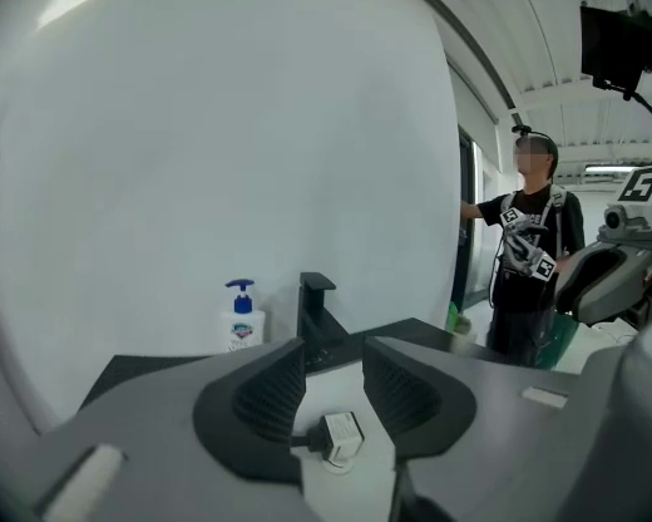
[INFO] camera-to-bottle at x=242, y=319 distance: 28.9 cm
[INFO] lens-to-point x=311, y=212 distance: 38.8 cm
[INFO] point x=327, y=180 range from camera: 39.4 cm
